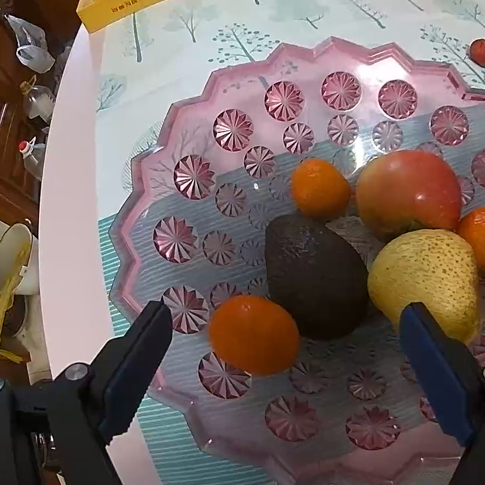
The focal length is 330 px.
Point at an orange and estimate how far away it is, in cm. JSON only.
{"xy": [252, 332], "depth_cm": 14.2}
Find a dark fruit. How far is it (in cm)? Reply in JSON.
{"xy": [481, 51], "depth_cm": 27.2}
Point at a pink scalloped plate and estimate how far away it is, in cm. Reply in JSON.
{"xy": [349, 417], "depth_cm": 14.6}
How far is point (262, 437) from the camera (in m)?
0.131
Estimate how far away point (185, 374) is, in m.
0.146
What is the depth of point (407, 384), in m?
0.159
